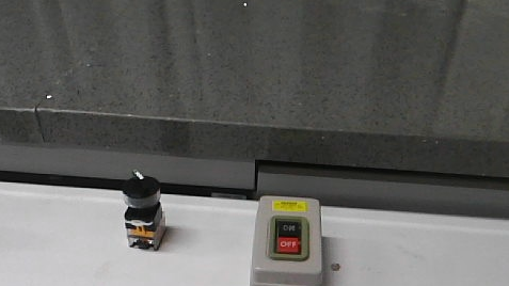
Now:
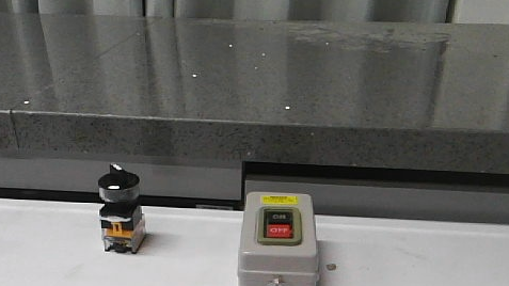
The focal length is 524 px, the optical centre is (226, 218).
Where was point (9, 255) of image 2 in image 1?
[43, 250]
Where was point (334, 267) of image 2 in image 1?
[338, 267]
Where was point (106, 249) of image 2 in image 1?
[130, 245]
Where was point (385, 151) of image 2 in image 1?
[392, 154]
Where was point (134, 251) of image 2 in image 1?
[156, 247]
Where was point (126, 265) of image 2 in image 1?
[149, 262]
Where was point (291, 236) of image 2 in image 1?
[299, 251]
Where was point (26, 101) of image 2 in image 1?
[48, 96]
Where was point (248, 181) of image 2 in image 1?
[260, 173]
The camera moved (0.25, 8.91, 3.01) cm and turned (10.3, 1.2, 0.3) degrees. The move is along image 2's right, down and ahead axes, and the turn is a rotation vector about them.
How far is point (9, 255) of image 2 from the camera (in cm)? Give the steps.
Same point in image 1: (43, 250)
Lens distortion: small
Without the rotation = (43, 250) rotated by (-10.3, -1.2, -0.3) degrees = (26, 348)
Disparity in y = 348 - 255 = 93 px
Pixels from centre = 348 - 218 = 130 px
Depth = (focal length * move down - pixels from centre * move ahead) / disparity = (524 * 8.91 - 130 * 3.01) / 93 = (4668.84 - 391.3) / 93 = 4277.54 / 93 = 46.0 cm
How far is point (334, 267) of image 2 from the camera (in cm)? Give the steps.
Same point in image 1: (338, 267)
Lens distortion: small
Without the rotation = (338, 267) rotated by (-10.3, -1.2, -0.3) degrees = (331, 364)
Disparity in y = 364 - 267 = 97 px
Pixels from centre = 364 - 218 = 146 px
Depth = (focal length * move down - pixels from centre * move ahead) / disparity = (524 * 8.91 - 146 * 3.01) / 97 = (4668.84 - 439.46) / 97 = 4229.38 / 97 = 43.6 cm
